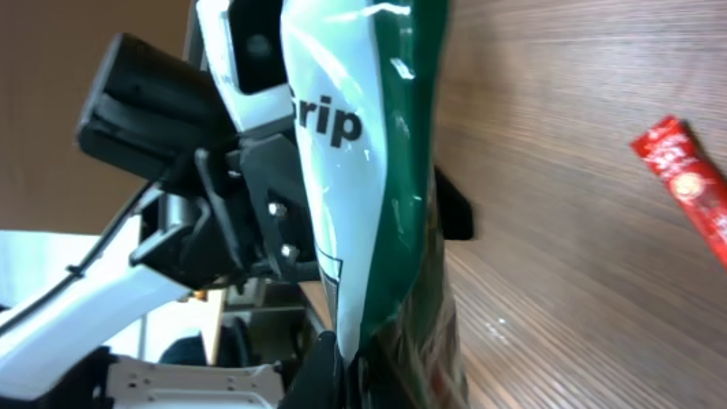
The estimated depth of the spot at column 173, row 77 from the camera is 22.7 cm.
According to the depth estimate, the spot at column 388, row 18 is 6.5 cm from the camera.
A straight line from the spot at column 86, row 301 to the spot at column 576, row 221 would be 38.2 cm long.
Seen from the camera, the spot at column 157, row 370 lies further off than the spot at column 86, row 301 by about 15.5 cm.
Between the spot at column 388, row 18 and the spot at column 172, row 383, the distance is 49.2 cm.
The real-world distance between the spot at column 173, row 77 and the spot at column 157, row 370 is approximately 35.4 cm.
